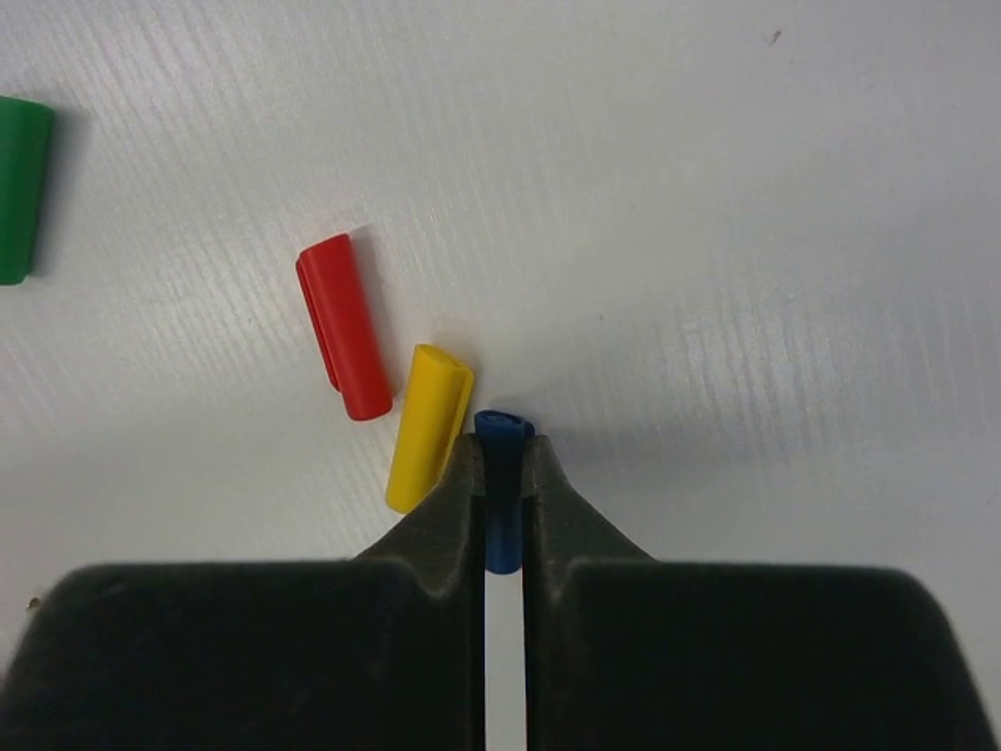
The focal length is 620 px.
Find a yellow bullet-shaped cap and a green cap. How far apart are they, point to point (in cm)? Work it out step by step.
Yellow bullet-shaped cap: at (427, 431), depth ≈ 14.3 cm
Green cap: at (19, 190), depth ≈ 13.2 cm
Gap across the image ≈ 10.2 cm
Depth gap = 14.3 - 13.2 = 1.1 cm
Total distance = sqrt(gap across the image^2 + depth gap^2) = sqrt(10.2^2 + 1.1^2) = 10.3 cm
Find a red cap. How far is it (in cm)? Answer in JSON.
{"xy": [343, 326], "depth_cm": 13.6}
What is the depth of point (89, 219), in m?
0.140
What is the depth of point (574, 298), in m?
0.139
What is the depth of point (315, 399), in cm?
15.1
